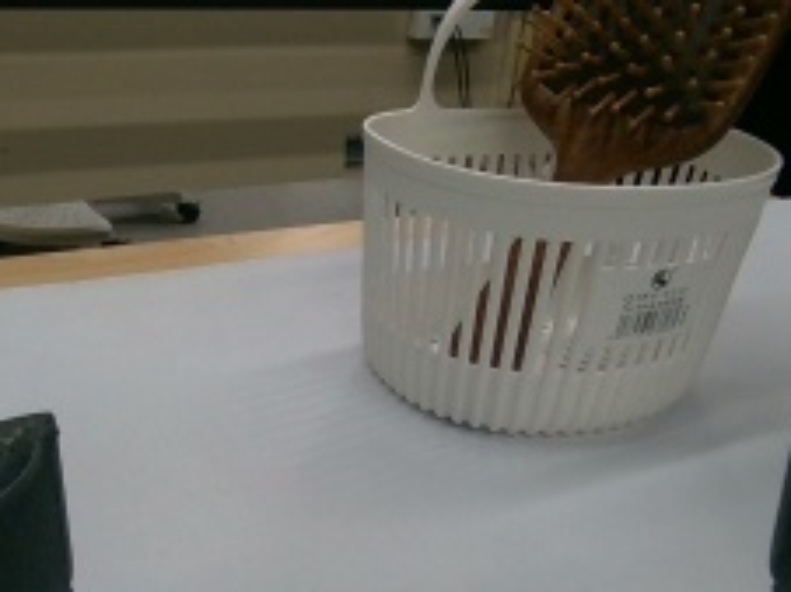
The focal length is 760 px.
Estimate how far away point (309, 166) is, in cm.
154.3
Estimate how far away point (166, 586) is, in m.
0.222
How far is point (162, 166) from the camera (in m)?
1.423
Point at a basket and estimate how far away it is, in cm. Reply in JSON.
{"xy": [610, 260], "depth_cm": 24.9}
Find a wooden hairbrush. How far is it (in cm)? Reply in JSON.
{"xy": [652, 47], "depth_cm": 26.5}
